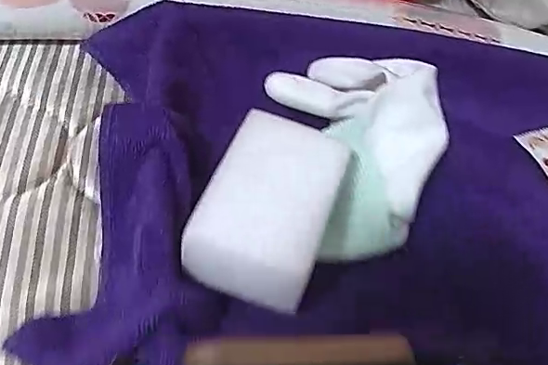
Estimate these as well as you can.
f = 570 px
Query: From this vantage point, how far off is the purple towel? (in cm)
Result: 29.2 centimeters
Query: how wide the white sponge block is? (in cm)
Result: 5.0 centimeters
Query: Kindly provide the distance between the white sponge block seen at (255, 228) and the purple towel seen at (508, 279). (in cm)
Result: 15.1 centimeters
Query: What's the camera's distance to the white sponge block? (in cm)
Result: 21.8 centimeters
